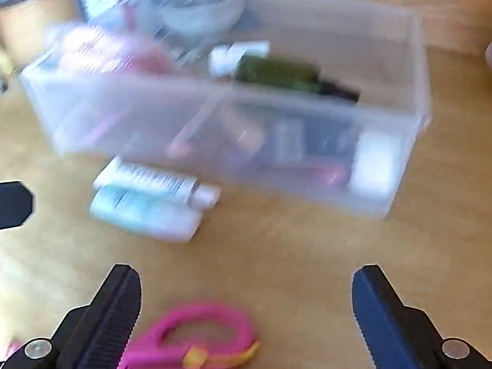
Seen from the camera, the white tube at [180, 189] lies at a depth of 0.228 meters.
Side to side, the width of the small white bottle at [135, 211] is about 0.024 meters.
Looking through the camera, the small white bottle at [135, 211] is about 0.219 meters away.
